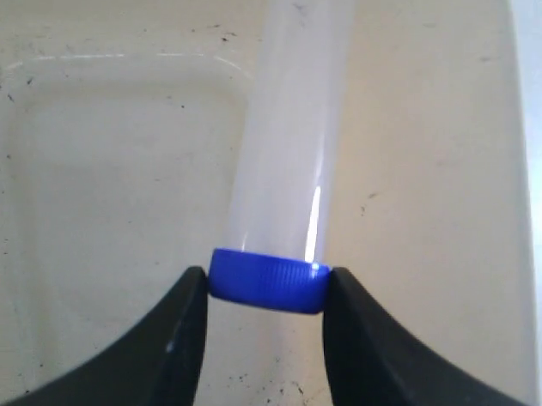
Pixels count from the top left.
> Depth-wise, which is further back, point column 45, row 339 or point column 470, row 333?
point column 470, row 333
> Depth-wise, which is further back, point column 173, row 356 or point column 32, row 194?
point column 32, row 194
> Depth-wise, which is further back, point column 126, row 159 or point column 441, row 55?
point column 441, row 55
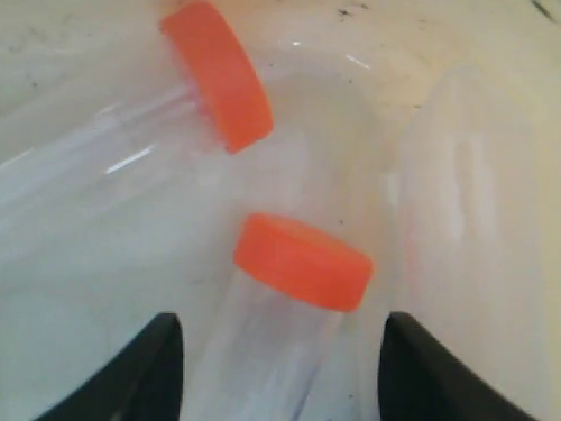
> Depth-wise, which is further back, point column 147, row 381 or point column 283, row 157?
point column 283, row 157
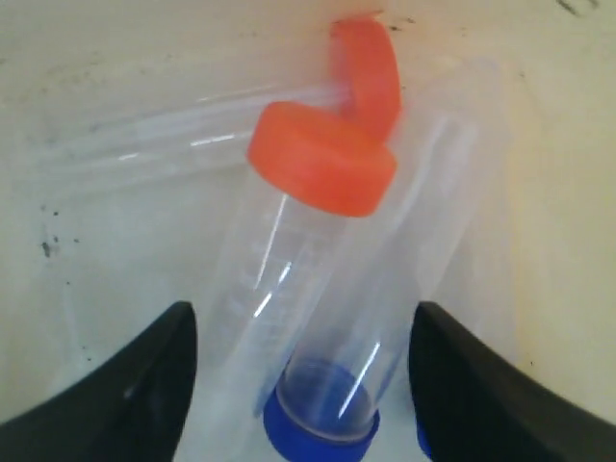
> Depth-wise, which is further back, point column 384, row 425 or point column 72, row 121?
point column 384, row 425
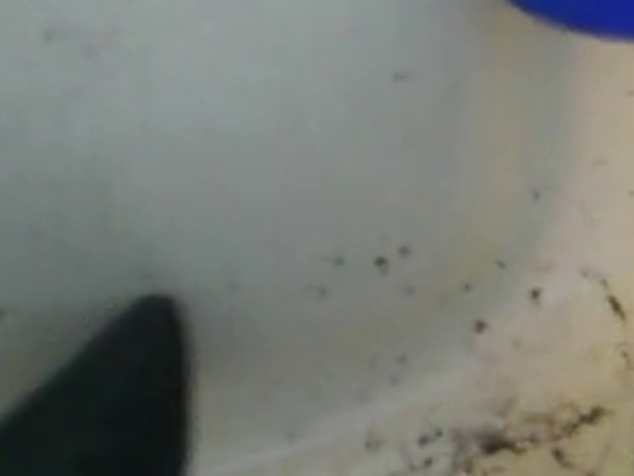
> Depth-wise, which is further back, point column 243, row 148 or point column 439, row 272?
point column 439, row 272
